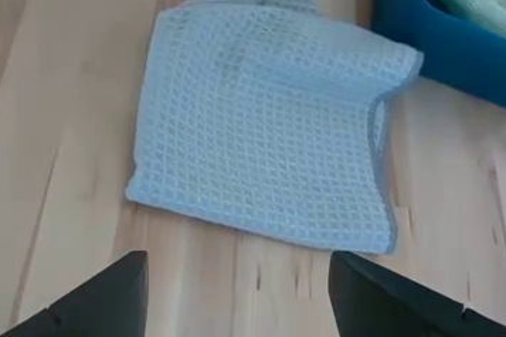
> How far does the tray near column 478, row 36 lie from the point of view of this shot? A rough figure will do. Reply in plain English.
Measured from the camera, the tray is 13 inches away.
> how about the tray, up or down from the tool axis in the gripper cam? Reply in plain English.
Going by the hand-eye camera, the hand must shift toward the tray up.
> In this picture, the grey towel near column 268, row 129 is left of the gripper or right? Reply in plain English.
Horizontally, the grey towel is offset from the gripper to the right.
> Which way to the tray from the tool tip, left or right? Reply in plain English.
In this image, the tray sits on the gripper's right.
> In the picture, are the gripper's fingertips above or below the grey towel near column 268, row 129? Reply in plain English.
The gripper's fingertips appear below the grey towel near column 268, row 129 in the picture.
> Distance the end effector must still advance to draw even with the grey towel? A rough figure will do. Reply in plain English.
Moving straight along its axis, the tool tip reaches the level of the grey towel after 9 inches.
